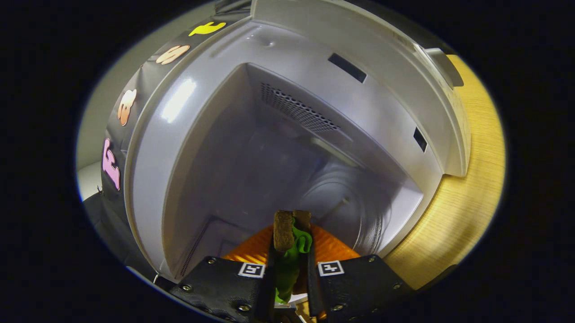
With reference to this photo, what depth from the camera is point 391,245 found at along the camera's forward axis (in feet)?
0.315

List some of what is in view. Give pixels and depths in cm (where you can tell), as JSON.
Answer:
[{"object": "light wooden tabletop", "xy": [466, 197]}, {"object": "perforated vent panel", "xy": [297, 110]}, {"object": "microwave", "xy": [152, 148]}, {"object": "food", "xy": [284, 231], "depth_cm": 10.0}, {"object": "round glass turntable", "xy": [350, 202]}]

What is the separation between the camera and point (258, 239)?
0.323ft

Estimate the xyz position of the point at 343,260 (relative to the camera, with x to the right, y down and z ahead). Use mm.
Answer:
(29, 60, 62)

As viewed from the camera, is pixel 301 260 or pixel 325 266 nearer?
pixel 325 266

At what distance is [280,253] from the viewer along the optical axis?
86 mm

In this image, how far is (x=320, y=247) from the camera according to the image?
8.6 cm

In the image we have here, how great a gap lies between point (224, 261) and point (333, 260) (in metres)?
0.064

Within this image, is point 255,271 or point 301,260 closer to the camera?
point 255,271

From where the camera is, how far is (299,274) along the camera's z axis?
7.6cm

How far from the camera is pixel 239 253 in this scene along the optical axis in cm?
7.7

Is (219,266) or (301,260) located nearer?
(219,266)

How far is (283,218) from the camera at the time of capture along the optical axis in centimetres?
11.1

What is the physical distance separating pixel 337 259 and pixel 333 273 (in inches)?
0.84

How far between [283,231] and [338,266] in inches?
2.08

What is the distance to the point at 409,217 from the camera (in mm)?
90

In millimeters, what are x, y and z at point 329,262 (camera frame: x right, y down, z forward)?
(20, 60, 62)
